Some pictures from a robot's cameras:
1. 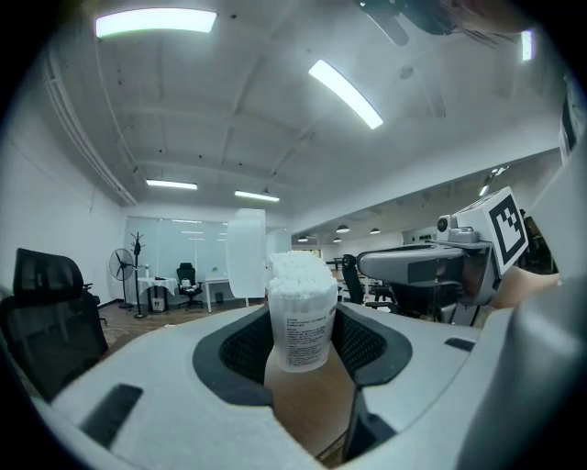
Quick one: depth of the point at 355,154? Around 9.8 feet.
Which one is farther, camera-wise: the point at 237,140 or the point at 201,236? The point at 201,236 is further away.
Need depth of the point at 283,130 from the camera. 8.2 feet or so.
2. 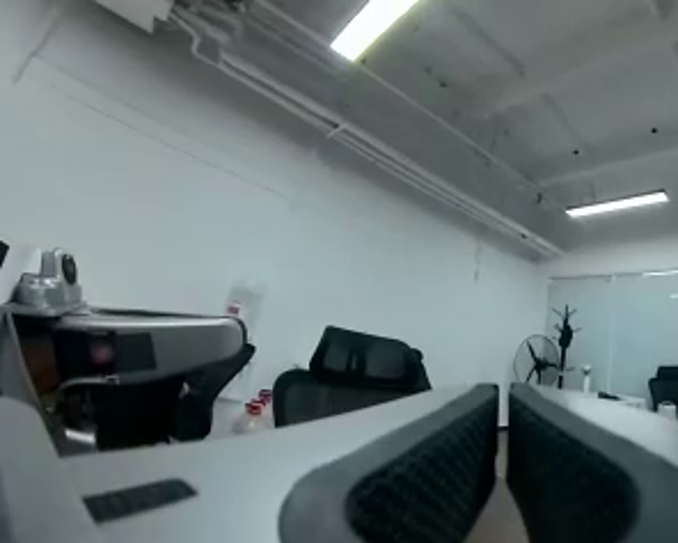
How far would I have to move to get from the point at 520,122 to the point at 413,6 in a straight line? roughly 8.1 feet
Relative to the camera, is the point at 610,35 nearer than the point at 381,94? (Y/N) Y.
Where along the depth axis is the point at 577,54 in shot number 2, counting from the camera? About 6.8 feet.
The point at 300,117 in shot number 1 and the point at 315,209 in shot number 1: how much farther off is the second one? Close to 6.6 feet.
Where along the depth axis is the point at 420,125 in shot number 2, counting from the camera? 11.7 feet from the camera.
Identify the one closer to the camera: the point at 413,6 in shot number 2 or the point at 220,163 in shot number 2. The closer one is the point at 413,6 in shot number 2.
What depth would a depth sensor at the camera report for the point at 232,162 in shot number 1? 10.6 feet.
